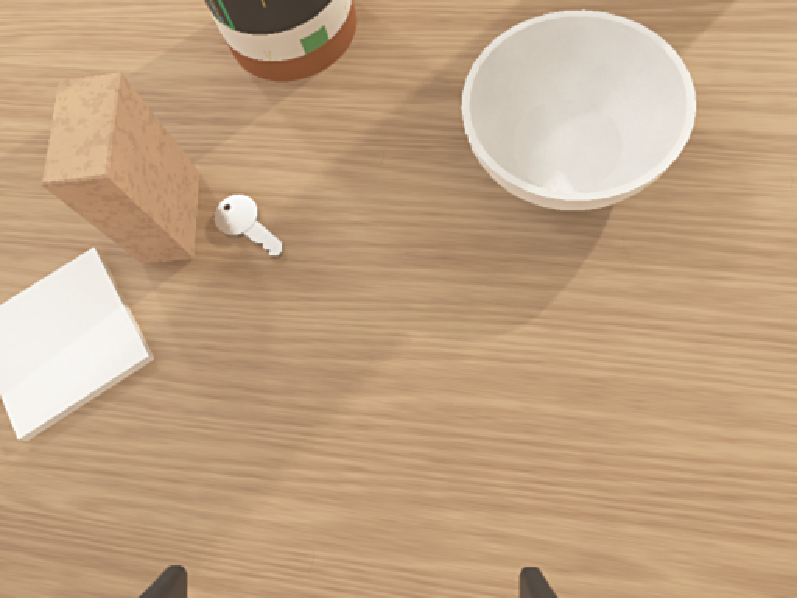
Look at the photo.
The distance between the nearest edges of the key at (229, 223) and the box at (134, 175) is 1.0 centimetres.
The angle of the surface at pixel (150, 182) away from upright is 0°.
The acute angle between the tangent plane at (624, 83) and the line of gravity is 38°.
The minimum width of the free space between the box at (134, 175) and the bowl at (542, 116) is 12.5 centimetres.
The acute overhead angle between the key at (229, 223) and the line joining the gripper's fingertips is 34°.
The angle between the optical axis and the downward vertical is 21°.
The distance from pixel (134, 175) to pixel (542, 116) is 17.4 centimetres.
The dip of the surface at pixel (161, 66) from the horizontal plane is 0°.
